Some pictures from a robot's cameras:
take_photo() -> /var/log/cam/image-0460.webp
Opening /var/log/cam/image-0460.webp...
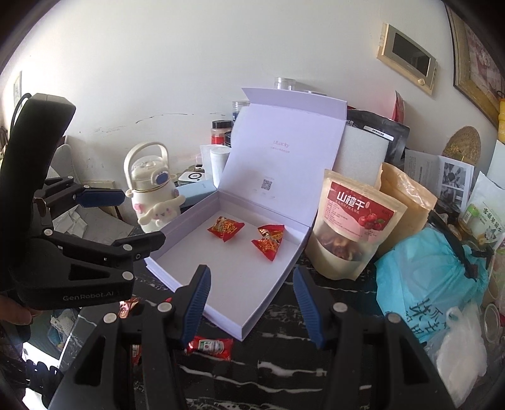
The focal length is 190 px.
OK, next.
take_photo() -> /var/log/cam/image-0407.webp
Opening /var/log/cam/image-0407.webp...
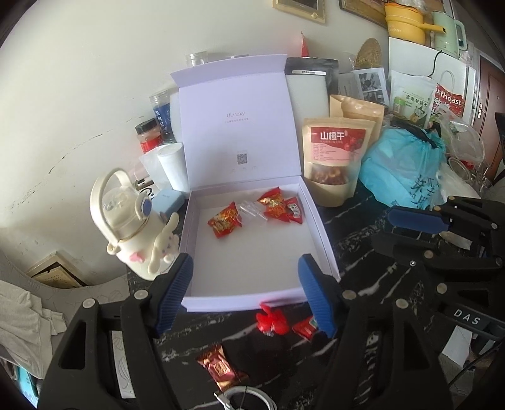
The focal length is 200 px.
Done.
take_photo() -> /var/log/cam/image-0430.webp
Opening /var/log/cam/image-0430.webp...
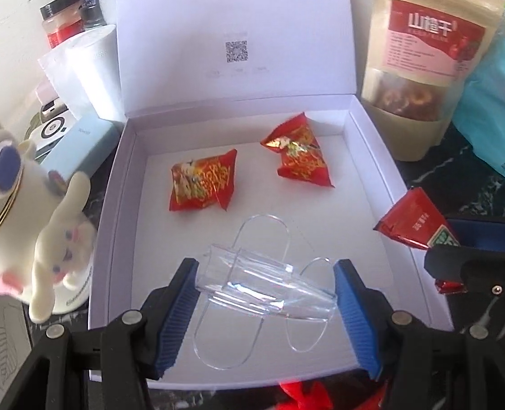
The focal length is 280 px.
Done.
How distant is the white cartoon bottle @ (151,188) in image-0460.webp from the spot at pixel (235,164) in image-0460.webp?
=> 18.3cm
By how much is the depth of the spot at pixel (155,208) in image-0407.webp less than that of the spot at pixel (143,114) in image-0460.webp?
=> 16.2cm
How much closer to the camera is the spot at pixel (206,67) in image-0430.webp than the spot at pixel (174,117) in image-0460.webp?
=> 33.3cm
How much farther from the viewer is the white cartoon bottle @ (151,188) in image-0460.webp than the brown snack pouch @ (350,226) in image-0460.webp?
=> 4.2cm
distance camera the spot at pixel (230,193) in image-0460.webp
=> 41.3cm
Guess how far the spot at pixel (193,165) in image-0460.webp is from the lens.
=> 64.0cm
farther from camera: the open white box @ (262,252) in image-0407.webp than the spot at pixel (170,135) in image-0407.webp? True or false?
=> false
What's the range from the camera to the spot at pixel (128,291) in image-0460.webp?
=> 9.7cm
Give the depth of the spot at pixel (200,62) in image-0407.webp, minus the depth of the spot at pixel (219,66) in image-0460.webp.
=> -6.0cm
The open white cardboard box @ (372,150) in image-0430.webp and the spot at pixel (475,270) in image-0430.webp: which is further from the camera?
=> the open white cardboard box @ (372,150) in image-0430.webp
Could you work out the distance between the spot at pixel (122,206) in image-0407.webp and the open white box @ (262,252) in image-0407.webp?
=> 22.7cm
